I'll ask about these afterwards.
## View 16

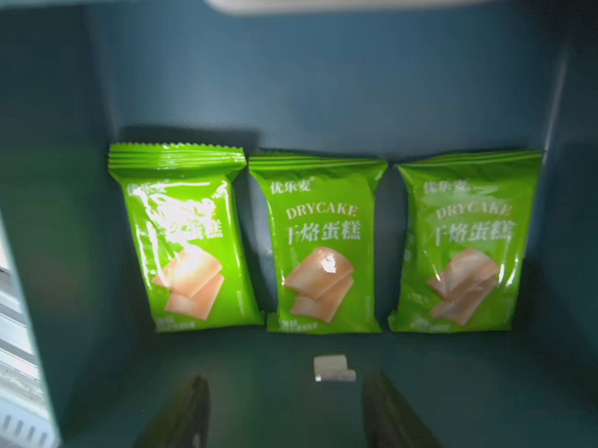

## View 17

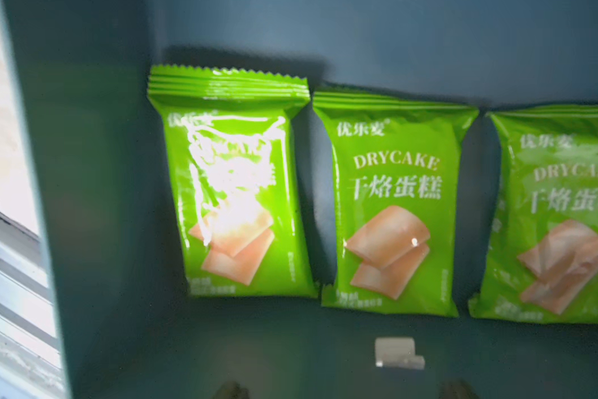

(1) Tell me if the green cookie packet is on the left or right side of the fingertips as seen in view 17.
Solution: right
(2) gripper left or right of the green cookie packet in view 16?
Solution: right
